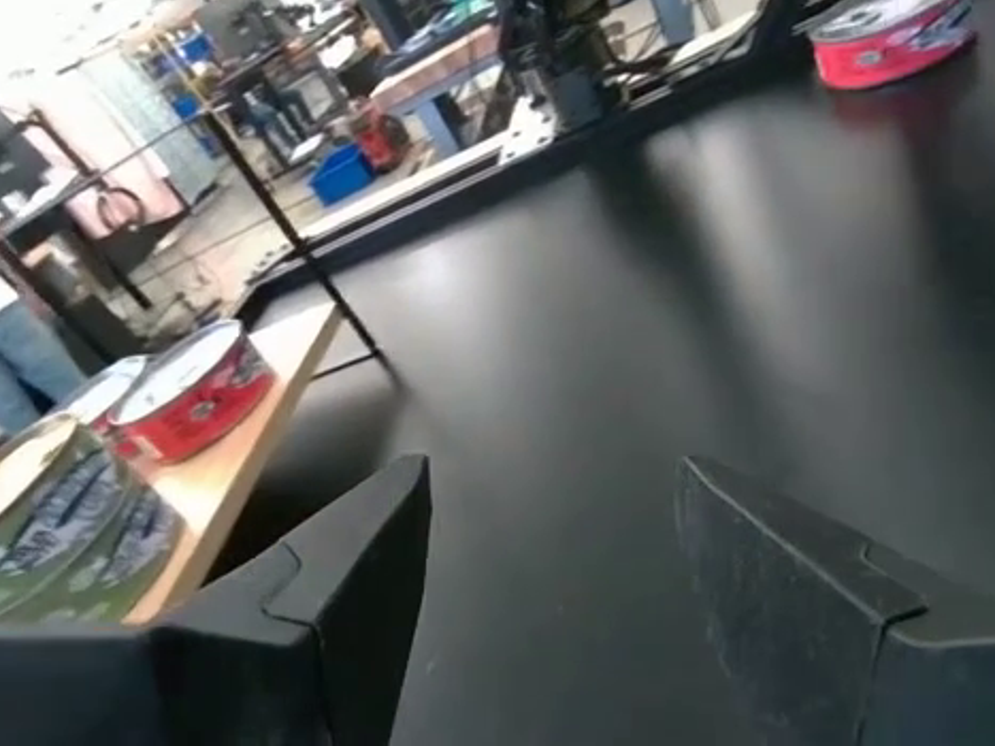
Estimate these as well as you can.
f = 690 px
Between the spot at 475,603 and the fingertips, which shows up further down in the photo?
the spot at 475,603

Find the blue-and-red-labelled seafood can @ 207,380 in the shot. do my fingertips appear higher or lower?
lower

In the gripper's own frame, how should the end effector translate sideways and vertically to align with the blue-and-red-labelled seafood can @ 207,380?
left: 16.1 centimeters and down: 7.1 centimeters

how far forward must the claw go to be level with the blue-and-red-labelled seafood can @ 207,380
23.3 centimeters

